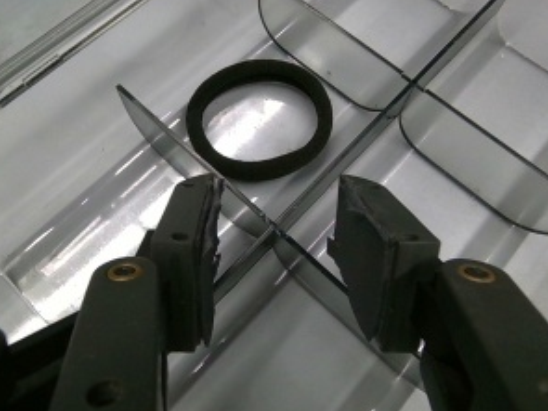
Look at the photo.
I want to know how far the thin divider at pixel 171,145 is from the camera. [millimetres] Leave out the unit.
113
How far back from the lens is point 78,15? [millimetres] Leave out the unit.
146
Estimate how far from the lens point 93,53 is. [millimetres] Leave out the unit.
143
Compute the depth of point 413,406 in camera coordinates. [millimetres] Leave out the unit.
111
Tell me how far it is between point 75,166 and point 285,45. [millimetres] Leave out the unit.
84
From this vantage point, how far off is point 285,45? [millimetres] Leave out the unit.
146
